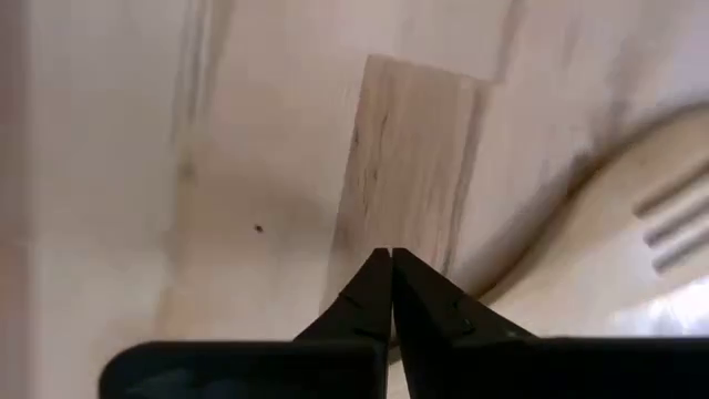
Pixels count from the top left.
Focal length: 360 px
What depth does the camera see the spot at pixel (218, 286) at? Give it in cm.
11.6 cm.
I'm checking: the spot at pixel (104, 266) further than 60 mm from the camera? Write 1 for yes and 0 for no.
1
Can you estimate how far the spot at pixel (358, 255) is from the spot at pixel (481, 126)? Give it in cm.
5.7 cm.
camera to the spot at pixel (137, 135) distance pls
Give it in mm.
101 mm.
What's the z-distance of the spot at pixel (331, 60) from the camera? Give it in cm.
10.3 cm.
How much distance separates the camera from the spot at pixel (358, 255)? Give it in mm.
119 mm.
